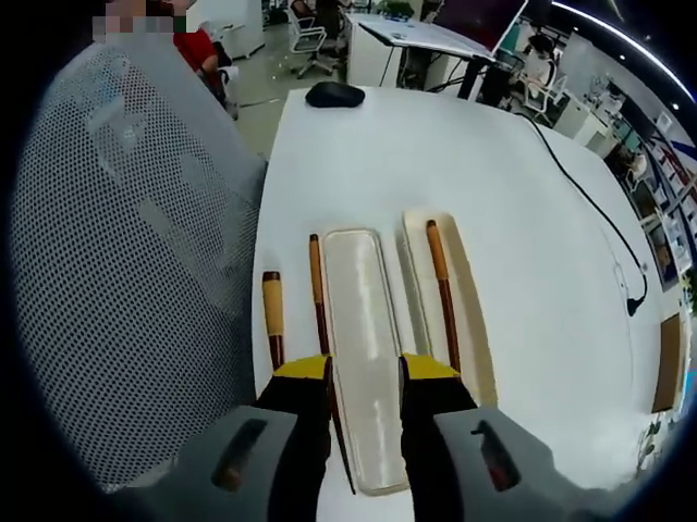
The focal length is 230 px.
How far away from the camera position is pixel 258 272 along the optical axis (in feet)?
0.638

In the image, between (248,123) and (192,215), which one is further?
(248,123)

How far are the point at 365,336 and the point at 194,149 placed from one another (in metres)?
0.223

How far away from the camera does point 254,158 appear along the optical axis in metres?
0.241

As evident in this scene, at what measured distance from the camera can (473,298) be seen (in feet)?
0.582

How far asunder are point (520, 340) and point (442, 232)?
138 millimetres

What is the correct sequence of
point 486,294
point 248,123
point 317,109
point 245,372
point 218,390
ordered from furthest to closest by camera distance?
point 248,123
point 317,109
point 486,294
point 245,372
point 218,390

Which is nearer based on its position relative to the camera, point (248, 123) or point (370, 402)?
point (370, 402)

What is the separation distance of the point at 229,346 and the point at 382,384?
133 millimetres

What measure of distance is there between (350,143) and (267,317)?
237 millimetres

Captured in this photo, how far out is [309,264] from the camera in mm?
201

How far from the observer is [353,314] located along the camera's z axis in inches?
7.18

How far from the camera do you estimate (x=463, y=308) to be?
0.185 meters

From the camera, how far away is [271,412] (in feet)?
0.199

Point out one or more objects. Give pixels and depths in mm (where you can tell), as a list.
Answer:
- long brown utensil (441, 285): 193 mm
- black cable (594, 207)
- black mouse (334, 95): 311 mm

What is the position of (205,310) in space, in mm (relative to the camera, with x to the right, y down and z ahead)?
(-125, 44, 153)

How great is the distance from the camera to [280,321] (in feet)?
0.566

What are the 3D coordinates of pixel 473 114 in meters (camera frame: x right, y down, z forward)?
(0.236, -0.295, 0.370)
